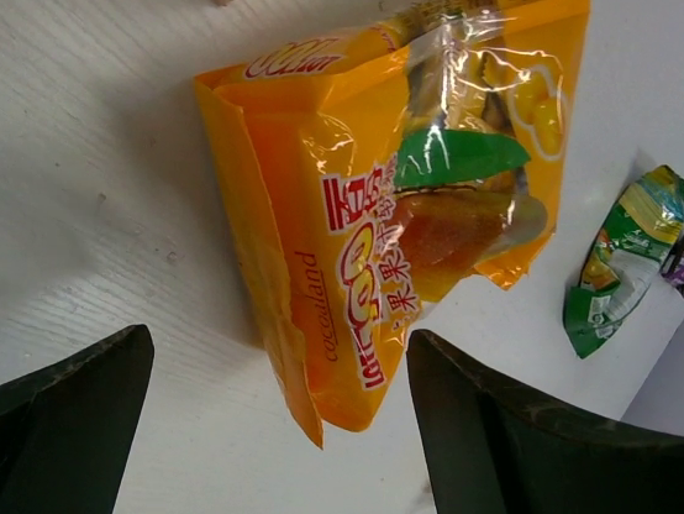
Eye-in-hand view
What's the distance to the orange bag at pixel (390, 152) from the camera position? A rough figure will do. 0.14 m
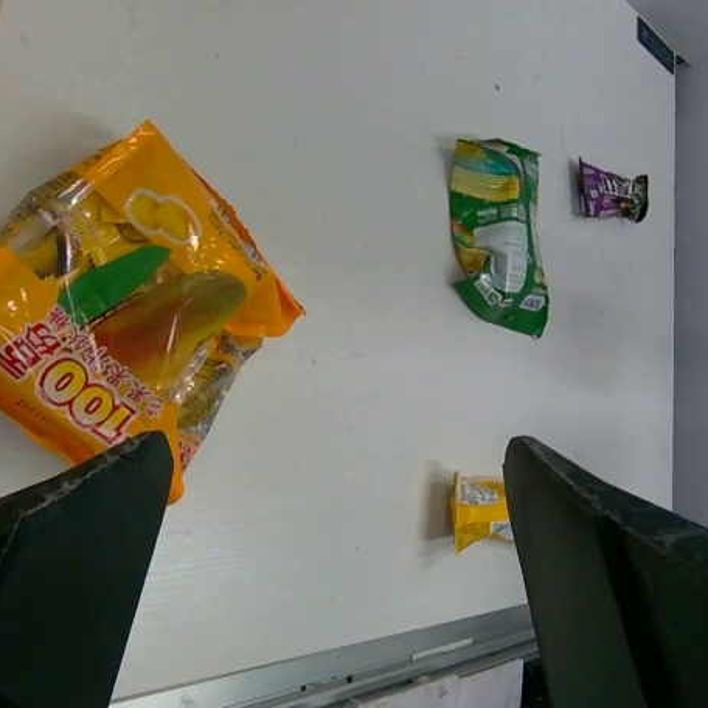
What's the distance to the green snack bag at pixel (494, 174) from the camera position? A rough figure will do. 0.50 m
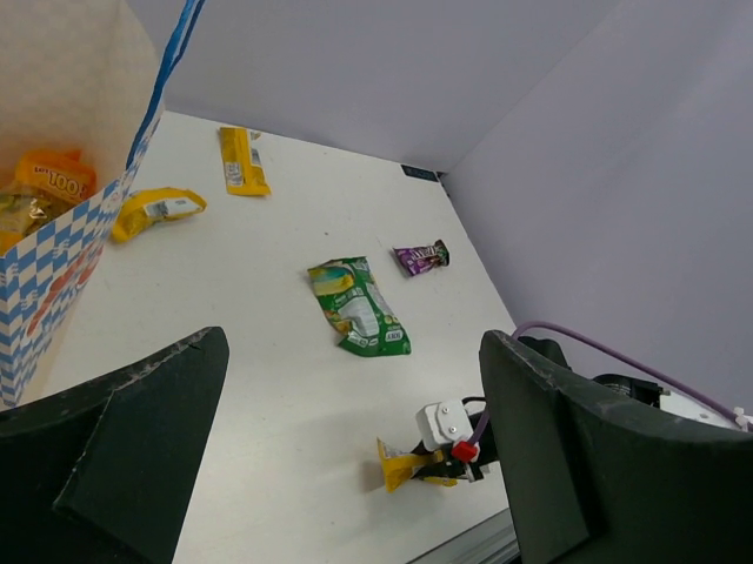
What's the distance to the yellow wrapper at pixel (244, 179) from the camera position? A rough figure will do. 0.71 m
